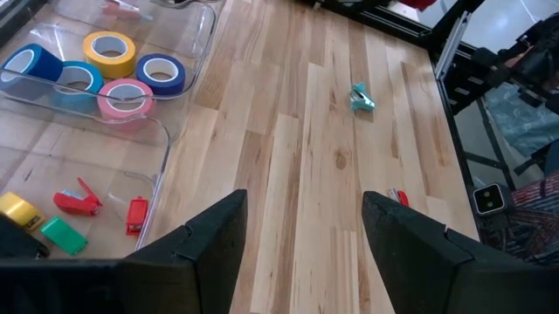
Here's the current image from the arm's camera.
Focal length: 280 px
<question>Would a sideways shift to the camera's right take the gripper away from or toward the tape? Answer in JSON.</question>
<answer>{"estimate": "away from"}</answer>
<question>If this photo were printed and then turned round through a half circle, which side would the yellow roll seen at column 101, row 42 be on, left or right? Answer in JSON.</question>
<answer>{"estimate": "right"}</answer>
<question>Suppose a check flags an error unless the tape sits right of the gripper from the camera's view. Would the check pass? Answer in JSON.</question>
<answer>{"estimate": "no"}</answer>
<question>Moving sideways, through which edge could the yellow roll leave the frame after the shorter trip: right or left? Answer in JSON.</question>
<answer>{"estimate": "left"}</answer>
